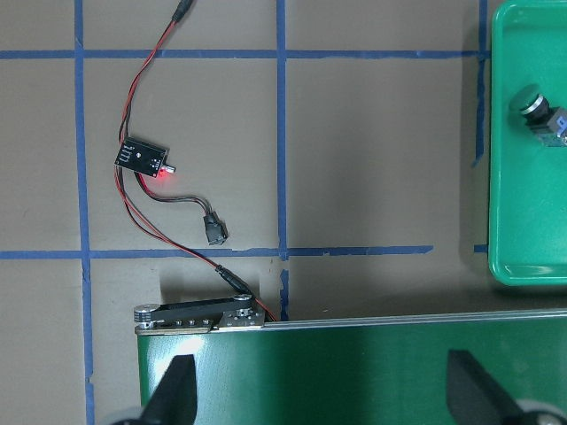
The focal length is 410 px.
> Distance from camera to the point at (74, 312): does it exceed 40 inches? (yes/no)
no
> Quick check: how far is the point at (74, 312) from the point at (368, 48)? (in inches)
18.8
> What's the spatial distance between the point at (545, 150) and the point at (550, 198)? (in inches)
2.4
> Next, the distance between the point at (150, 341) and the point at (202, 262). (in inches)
4.3
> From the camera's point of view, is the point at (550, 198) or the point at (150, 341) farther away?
point at (550, 198)
